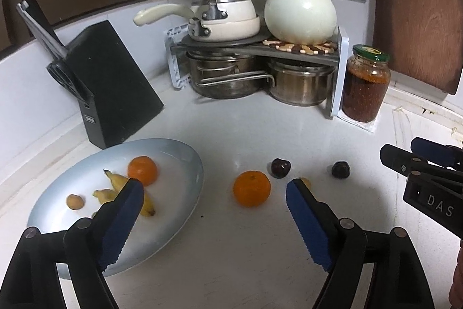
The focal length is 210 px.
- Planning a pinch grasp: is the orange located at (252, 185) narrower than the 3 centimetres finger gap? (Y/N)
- N
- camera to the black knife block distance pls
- roughly 35.9 centimetres
